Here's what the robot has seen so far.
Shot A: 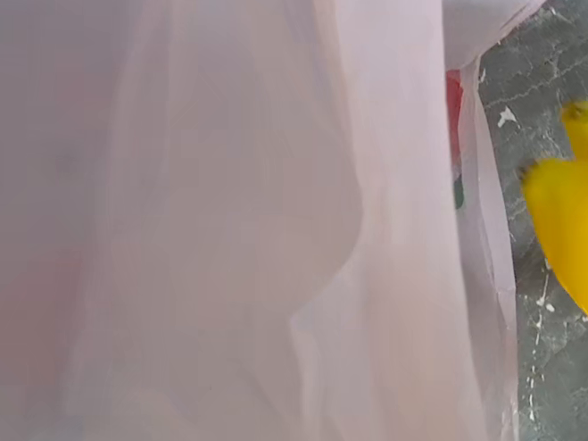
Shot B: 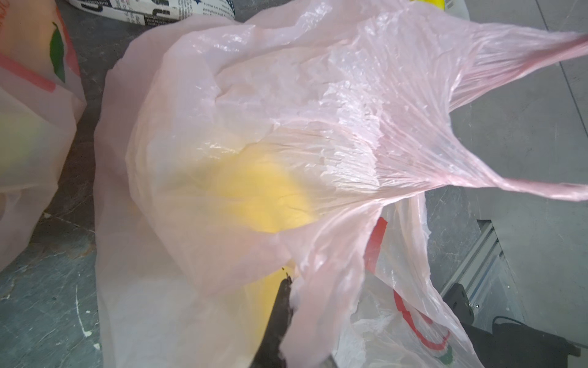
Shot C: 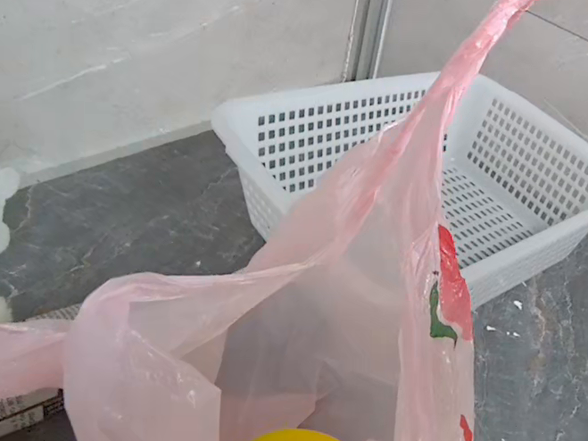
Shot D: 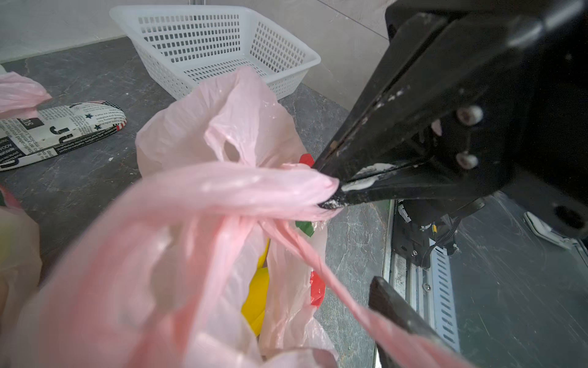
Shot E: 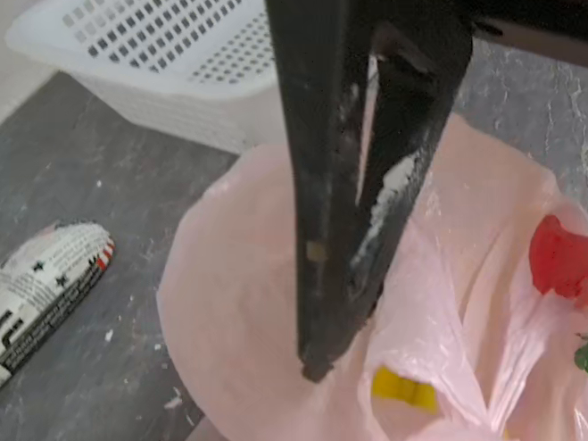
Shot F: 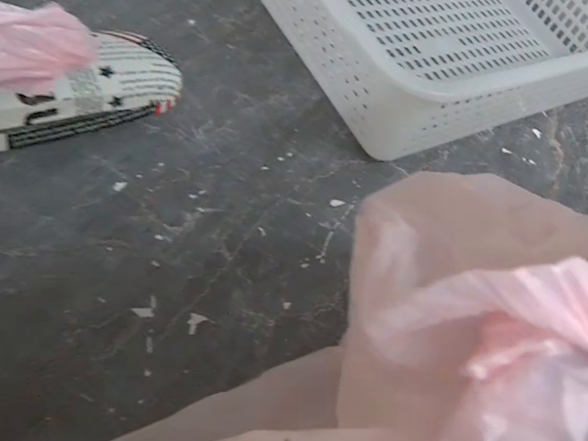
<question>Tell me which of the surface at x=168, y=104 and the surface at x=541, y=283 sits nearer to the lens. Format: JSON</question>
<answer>{"result": "surface at x=541, y=283"}</answer>
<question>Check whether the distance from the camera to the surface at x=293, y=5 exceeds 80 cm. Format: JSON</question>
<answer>{"result": false}</answer>
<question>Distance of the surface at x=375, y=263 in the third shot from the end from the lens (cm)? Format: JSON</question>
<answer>{"result_cm": 34.2}</answer>
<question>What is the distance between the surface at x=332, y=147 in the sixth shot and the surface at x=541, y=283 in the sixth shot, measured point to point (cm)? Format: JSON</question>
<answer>{"result_cm": 36.4}</answer>
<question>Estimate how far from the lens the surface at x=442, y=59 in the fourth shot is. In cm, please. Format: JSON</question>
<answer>{"result_cm": 6.0}</answer>
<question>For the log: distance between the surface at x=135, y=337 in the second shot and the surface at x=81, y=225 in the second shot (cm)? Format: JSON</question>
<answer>{"result_cm": 10.0}</answer>
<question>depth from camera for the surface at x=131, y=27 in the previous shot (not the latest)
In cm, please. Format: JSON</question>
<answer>{"result_cm": 59.3}</answer>
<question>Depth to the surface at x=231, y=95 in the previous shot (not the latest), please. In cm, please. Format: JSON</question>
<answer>{"result_cm": 38.9}</answer>
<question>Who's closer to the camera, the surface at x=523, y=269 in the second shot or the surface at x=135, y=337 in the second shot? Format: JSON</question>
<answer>{"result": "surface at x=135, y=337 in the second shot"}</answer>
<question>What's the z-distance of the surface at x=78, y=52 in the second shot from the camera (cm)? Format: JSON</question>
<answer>{"result_cm": 19.2}</answer>
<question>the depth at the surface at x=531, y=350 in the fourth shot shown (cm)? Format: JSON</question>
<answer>{"result_cm": 33.4}</answer>
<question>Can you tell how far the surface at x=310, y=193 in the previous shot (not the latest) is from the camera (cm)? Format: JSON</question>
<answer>{"result_cm": 10.6}</answer>
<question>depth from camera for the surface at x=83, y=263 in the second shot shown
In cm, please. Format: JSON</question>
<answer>{"result_cm": 17.1}</answer>
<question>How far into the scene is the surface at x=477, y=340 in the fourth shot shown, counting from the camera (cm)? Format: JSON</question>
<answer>{"result_cm": 31.8}</answer>
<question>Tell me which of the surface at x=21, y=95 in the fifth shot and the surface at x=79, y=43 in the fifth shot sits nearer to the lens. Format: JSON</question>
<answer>{"result": "surface at x=79, y=43 in the fifth shot"}</answer>
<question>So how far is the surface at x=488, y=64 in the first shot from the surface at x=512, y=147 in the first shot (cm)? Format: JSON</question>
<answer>{"result_cm": 4.2}</answer>
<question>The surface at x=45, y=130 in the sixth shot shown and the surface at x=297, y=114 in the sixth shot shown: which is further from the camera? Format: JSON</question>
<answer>{"result": "surface at x=297, y=114 in the sixth shot shown"}</answer>
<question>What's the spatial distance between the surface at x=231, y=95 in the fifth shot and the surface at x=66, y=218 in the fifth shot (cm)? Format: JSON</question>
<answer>{"result_cm": 21.1}</answer>
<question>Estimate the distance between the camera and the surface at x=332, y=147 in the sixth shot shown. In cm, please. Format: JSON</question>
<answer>{"result_cm": 43.4}</answer>
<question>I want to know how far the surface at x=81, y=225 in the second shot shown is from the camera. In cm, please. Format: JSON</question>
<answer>{"result_cm": 17.4}</answer>
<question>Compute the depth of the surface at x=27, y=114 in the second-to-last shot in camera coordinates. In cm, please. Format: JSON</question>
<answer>{"result_cm": 66.6}</answer>
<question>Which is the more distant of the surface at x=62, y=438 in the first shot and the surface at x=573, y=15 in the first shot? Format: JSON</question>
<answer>{"result": "surface at x=573, y=15 in the first shot"}</answer>
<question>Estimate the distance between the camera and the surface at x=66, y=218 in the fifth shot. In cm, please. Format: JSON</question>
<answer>{"result_cm": 54.1}</answer>
